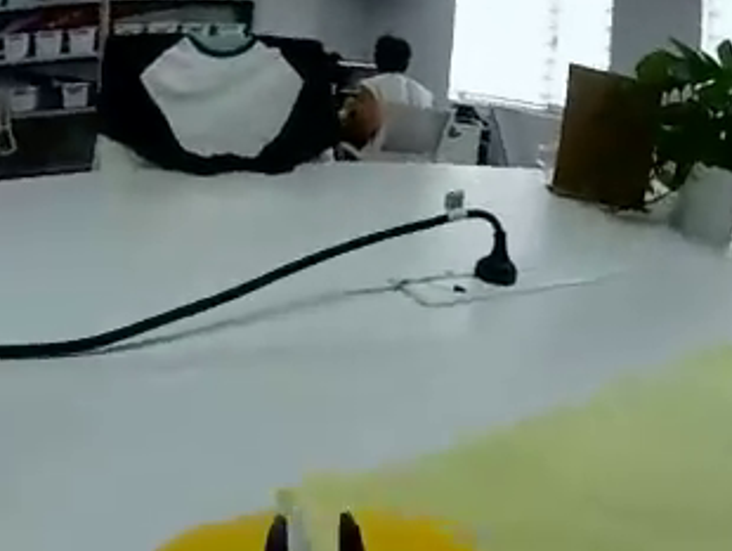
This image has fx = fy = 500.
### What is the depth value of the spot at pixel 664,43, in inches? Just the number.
86.3

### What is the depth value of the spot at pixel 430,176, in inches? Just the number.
35.8

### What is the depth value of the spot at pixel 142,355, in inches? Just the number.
9.9

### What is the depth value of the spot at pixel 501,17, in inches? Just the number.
136.2

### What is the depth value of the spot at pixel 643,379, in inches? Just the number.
10.9

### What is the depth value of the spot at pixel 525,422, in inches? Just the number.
9.0

